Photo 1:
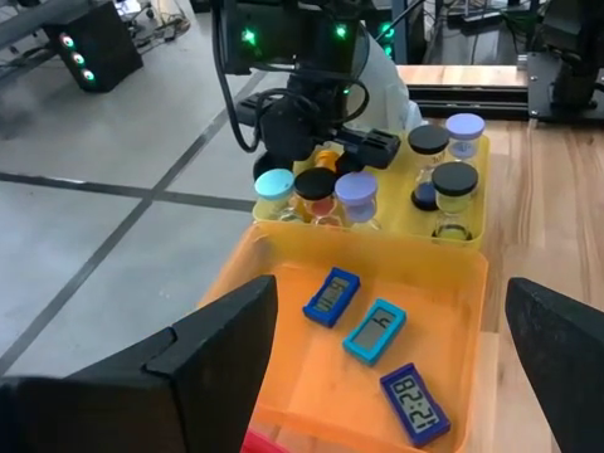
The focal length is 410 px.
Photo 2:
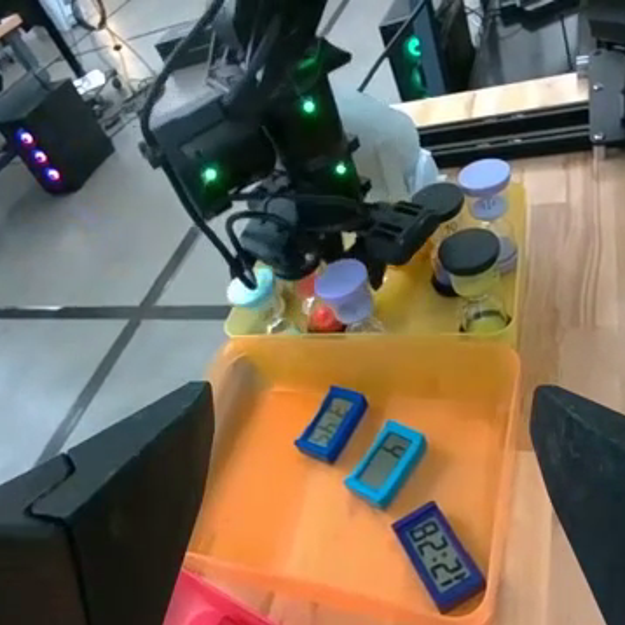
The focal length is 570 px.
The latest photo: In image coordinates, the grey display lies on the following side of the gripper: right.
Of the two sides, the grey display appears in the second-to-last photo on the right.
